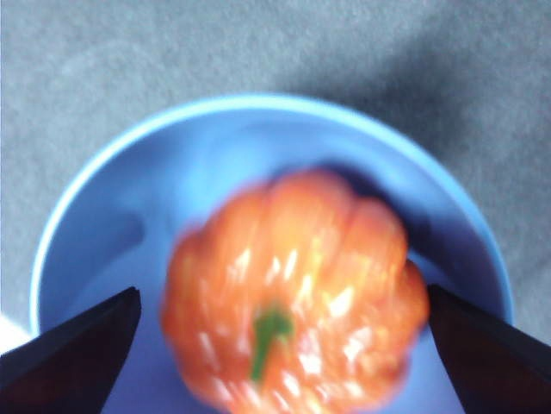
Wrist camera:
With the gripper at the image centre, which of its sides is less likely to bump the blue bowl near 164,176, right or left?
right
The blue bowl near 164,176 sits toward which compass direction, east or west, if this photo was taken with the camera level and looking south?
east
